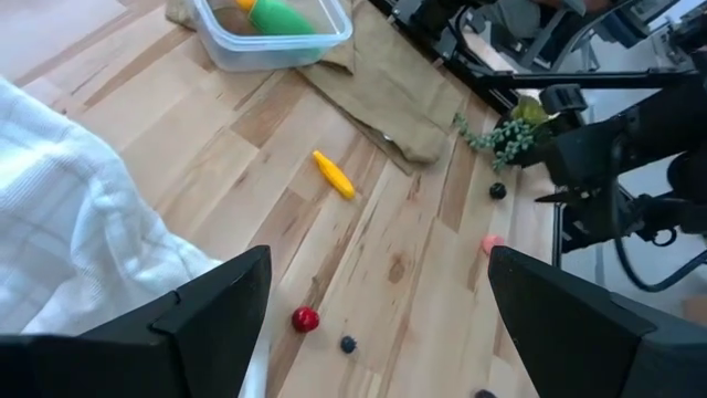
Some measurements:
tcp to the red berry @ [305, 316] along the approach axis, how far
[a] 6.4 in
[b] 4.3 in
a
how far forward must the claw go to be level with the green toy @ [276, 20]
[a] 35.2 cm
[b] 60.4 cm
a
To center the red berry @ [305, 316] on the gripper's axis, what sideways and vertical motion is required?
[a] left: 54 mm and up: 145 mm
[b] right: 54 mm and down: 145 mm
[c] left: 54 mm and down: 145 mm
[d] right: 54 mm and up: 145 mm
c
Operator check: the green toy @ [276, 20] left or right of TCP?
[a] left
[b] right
a
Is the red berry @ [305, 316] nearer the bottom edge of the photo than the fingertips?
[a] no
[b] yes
b
